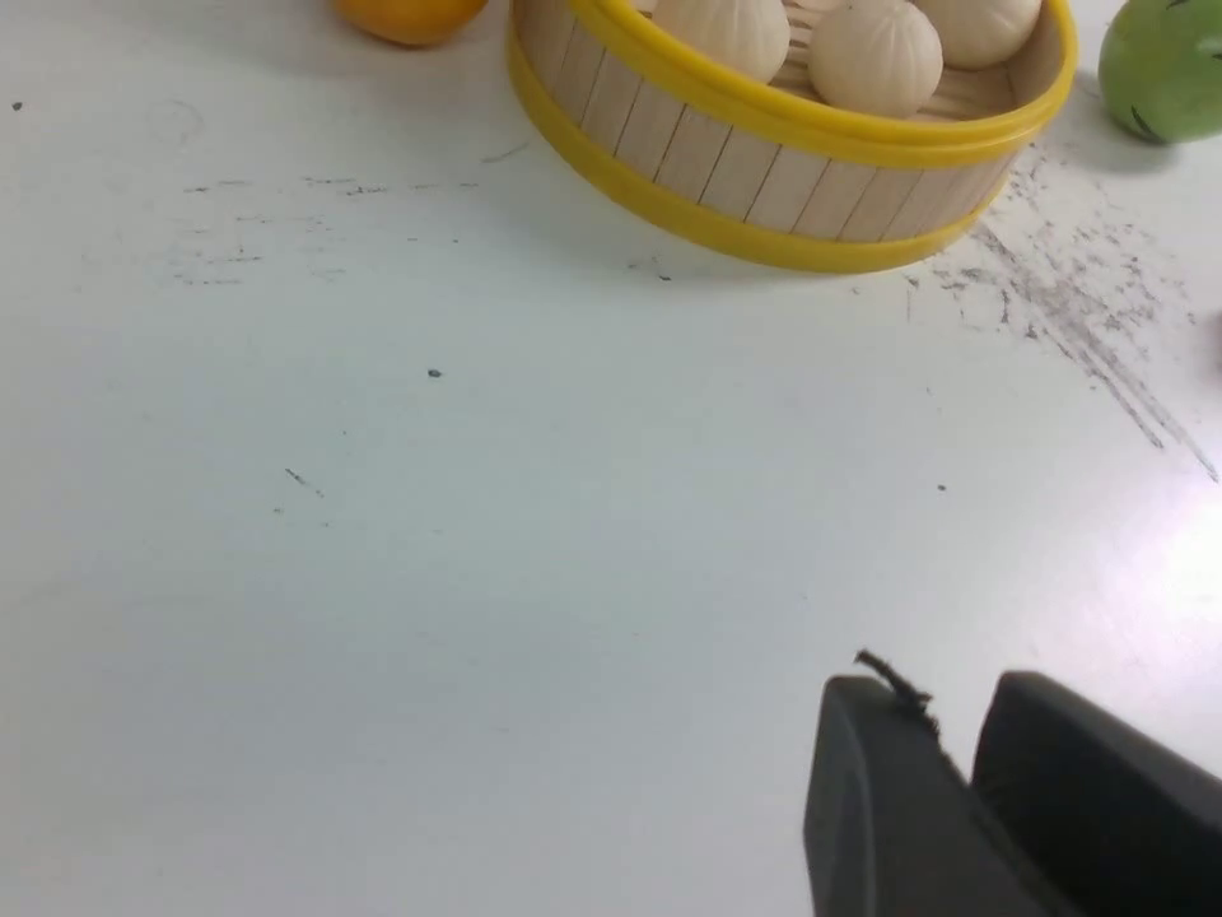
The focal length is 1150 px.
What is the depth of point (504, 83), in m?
0.468
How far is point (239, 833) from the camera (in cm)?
28.0
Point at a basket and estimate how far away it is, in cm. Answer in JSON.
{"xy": [808, 186], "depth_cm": 40.6}
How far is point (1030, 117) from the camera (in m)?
0.419
